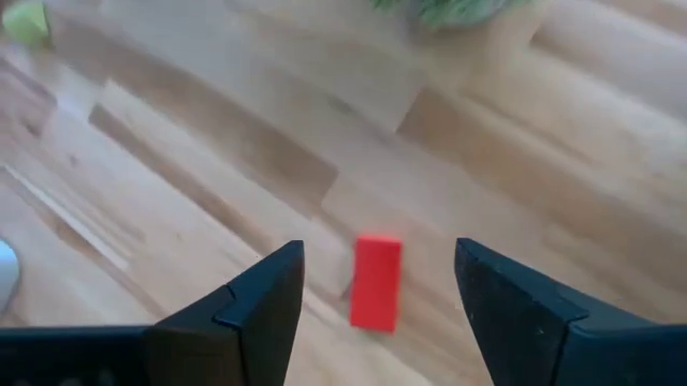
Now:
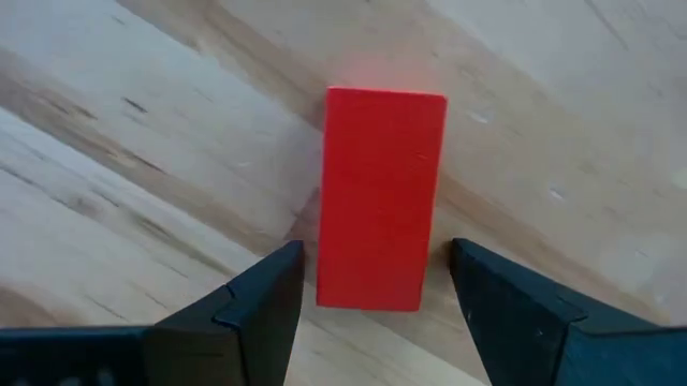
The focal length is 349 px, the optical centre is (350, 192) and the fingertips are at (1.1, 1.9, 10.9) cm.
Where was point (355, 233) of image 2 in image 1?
[367, 294]
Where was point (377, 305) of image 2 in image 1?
[375, 327]
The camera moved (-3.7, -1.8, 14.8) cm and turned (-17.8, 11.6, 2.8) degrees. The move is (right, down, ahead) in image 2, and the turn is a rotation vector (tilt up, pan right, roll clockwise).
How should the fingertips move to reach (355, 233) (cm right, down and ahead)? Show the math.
Same point in image 1: (367, 294)
Lens distortion: small
Corrected for the turn = (367, 294) rotated by (17.8, -11.6, -2.8) degrees = (298, 184)
Parallax in x = 298 - 355 = -57 px
Pixels from centre = 298 - 350 = -52 px
Depth = (focal length * move right - pixels from centre * move ahead) / parallax = (349 * (-3.7) - (-52) * 14.8) / (-57) = (-1291.3 - (-769.6)) / (-57) = -521.7 / (-57) = 9.2 cm
Right of the camera = (x - centre x) * depth / focal length = (355 - 350) * 9.2 / 349 = 0.1 cm
Down from the camera = (y - centre y) * depth / focal length = (233 - 192) * 9.2 / 349 = 1.1 cm
From the fingertips = (right, down, depth) - fingertips = (0.1, 1.1, 9.2) - (1.1, 1.9, 10.9) = (-1.0, -0.8, -1.7) cm
Would the fingertips close on that exact spot? maybe
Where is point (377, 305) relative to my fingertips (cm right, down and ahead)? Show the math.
Same point in image 1: (375, 327)
Lens distortion: small
Corrected for the turn = (375, 327) rotated by (17.8, -11.6, -2.8) degrees = (308, 213)
Parallax in y = 213 - 305 = -92 px
Pixels from centre = 213 - 192 = 21 px
Depth = (focal length * move down - pixels from centre * move ahead) / parallax = (349 * (-1.8) - 21 * 14.8) / (-92) = (-628.2 - 310.8) / (-92) = -939 / (-92) = 10.2 cm
Right of the camera = (x - centre x) * depth / focal length = (377 - 350) * 10.2 / 349 = 0.8 cm
Down from the camera = (y - centre y) * depth / focal length = (305 - 192) * 10.2 / 349 = 3.3 cm
From the fingertips = (right, down, depth) - fingertips = (0.8, 3.3, 10.2) - (1.1, 1.9, 10.9) = (-0.3, 1.4, -0.7) cm
Would the fingertips close on that exact spot? maybe
